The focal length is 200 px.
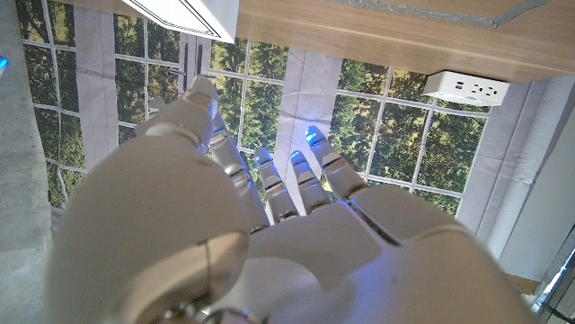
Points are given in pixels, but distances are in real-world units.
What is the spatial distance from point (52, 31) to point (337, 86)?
0.943 metres

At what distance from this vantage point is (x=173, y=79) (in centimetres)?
62.3

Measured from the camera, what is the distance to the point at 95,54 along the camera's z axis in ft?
2.151

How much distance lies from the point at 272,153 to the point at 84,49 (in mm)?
695

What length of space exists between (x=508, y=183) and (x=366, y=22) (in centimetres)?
50.4

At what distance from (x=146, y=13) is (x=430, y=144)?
2.133 feet

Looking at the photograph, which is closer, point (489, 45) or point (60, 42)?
point (489, 45)

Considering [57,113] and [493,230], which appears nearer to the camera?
[493,230]

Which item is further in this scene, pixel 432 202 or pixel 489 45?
pixel 432 202

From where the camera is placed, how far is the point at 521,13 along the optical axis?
0.760ft

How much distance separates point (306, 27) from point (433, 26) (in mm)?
210

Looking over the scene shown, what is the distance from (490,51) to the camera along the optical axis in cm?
33.1

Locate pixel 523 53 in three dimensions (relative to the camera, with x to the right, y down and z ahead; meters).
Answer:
(0.374, -0.162, 0.314)

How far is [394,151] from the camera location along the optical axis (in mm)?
552

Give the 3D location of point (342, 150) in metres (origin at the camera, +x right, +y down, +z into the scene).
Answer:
(0.170, -0.042, 0.573)

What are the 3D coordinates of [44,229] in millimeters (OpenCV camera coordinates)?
(-1002, 244, 847)

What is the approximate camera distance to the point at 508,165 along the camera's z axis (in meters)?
0.483

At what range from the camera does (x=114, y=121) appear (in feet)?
2.276

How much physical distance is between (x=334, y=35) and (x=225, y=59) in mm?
327

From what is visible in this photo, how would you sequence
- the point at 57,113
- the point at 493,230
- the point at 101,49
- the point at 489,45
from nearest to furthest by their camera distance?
1. the point at 489,45
2. the point at 493,230
3. the point at 101,49
4. the point at 57,113

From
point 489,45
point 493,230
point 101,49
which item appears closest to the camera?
point 489,45

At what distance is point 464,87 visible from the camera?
44.4cm

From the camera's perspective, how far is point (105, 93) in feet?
2.223
